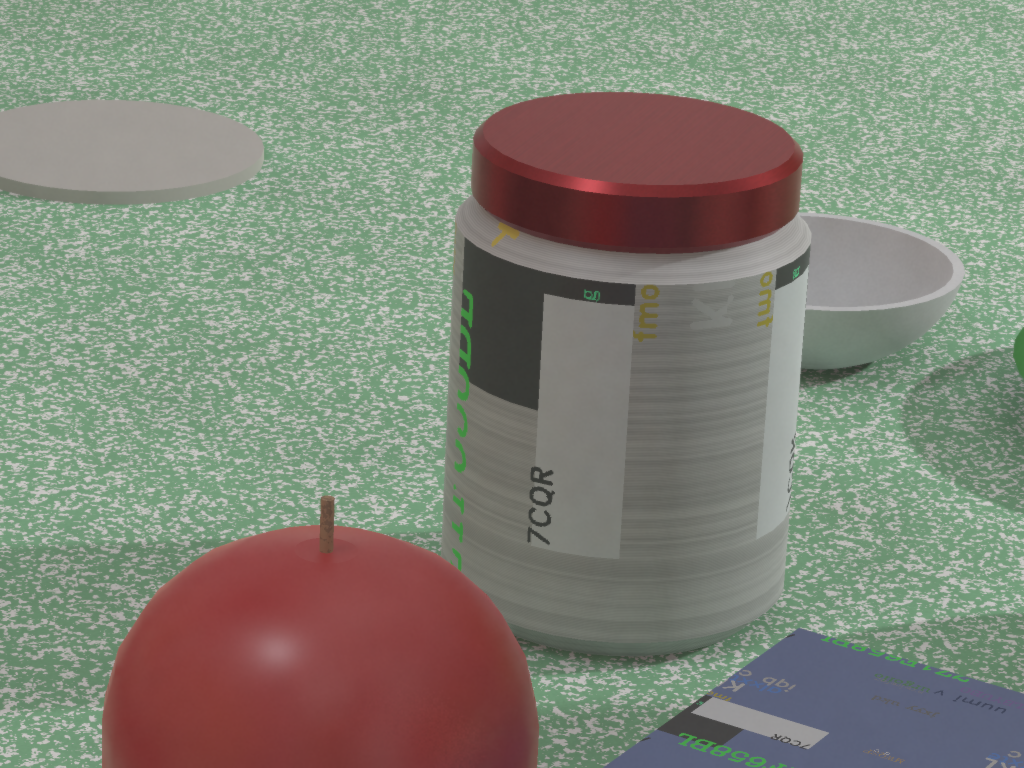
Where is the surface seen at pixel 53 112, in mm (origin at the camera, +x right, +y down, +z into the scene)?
(-142, -84, 1133)

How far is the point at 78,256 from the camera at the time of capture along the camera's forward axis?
3.350 ft

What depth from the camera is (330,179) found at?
1.10 m

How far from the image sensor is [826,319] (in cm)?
93.6

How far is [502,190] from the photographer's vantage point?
768 mm

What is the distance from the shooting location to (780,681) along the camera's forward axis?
0.71m

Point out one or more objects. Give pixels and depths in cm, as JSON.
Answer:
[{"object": "coaster", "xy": [123, 152], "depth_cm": 109.9}]

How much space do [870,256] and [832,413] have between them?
0.08 meters

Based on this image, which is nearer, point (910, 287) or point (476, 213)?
point (476, 213)

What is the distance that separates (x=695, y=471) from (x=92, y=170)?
35.7 cm

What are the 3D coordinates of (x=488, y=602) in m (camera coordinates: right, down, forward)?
(-0.004, 0.040, 0.666)

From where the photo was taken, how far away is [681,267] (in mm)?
759

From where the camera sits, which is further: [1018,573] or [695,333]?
[1018,573]

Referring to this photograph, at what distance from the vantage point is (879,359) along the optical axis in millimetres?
973

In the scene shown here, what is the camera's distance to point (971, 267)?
1047 mm

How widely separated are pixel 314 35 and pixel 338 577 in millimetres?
616

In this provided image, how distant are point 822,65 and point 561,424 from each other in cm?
49.1

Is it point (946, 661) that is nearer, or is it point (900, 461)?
point (946, 661)
